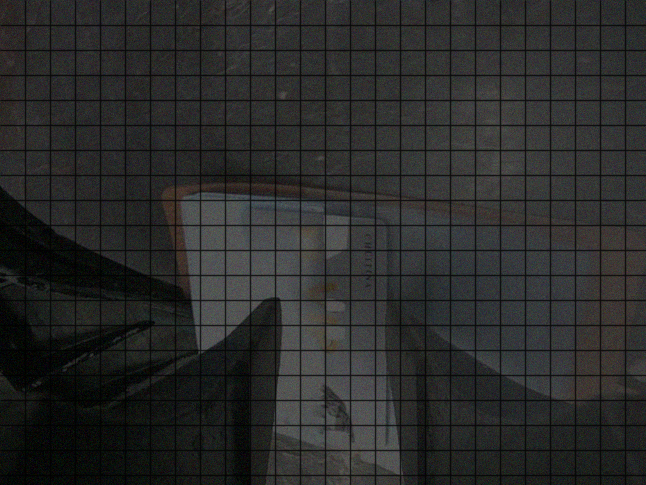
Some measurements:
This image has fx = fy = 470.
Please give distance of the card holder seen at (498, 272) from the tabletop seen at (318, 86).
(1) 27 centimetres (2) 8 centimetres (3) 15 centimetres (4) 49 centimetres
(2)
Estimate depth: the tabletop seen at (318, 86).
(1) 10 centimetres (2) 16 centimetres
(2)
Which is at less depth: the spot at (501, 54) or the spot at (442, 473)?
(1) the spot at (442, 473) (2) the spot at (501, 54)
(1)
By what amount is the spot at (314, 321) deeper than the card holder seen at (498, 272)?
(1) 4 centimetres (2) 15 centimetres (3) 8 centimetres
(1)
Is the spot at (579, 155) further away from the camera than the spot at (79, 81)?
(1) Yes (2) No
(2)
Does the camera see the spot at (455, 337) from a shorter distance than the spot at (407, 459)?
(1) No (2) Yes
(1)
